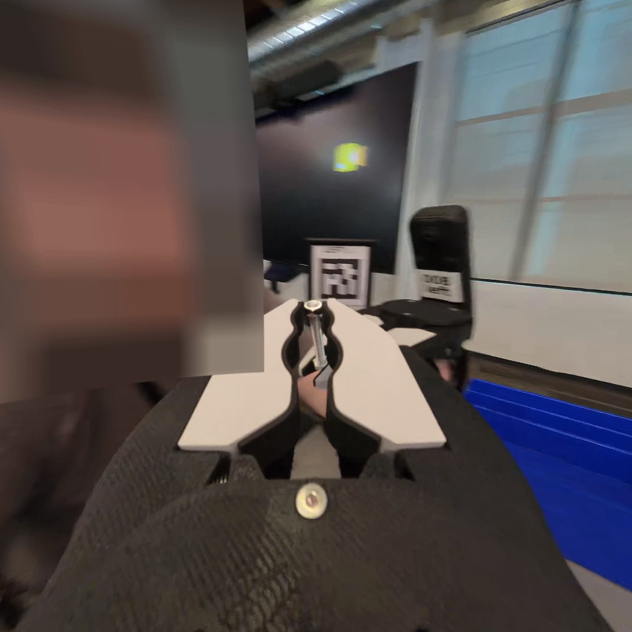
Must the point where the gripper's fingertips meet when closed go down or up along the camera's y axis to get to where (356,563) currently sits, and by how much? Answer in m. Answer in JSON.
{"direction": "down", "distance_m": 0.046}

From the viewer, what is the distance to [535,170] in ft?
7.233

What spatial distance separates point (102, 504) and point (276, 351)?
0.183 feet

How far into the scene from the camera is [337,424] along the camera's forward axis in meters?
0.071

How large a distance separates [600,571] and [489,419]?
0.222 m

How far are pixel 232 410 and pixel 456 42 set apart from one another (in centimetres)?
345.8

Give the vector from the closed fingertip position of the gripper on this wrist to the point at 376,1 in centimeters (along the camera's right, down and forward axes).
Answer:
(44.7, -230.4, 180.3)

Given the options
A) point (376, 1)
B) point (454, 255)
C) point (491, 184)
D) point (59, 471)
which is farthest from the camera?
point (491, 184)

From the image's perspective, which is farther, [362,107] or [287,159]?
[287,159]

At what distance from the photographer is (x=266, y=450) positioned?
0.070 meters

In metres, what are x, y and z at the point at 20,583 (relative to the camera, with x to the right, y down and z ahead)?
(-0.244, 0.221, 0.219)

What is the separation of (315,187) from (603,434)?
1.635m

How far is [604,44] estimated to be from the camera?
1872mm

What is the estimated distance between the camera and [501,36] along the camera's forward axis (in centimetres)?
215.9

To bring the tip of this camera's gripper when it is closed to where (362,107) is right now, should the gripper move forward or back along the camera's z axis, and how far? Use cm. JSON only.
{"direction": "forward", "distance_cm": 122.8}

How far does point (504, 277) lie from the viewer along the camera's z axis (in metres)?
2.463

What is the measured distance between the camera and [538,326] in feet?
7.635

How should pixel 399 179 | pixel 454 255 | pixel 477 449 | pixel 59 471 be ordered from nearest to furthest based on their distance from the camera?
pixel 477 449 → pixel 454 255 → pixel 59 471 → pixel 399 179

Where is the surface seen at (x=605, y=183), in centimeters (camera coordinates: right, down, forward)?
(217.8, -99.8, 199.7)

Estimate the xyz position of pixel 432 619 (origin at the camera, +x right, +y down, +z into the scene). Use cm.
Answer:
(1.7, 4.3, 3.8)

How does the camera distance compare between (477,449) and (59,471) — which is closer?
(477,449)

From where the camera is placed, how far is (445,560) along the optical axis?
0.141ft

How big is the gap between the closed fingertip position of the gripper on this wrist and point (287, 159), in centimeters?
186.4

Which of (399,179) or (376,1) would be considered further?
(376,1)

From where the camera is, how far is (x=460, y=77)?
2362 mm

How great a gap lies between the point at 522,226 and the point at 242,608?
3027 mm

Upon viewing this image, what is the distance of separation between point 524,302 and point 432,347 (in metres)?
2.811
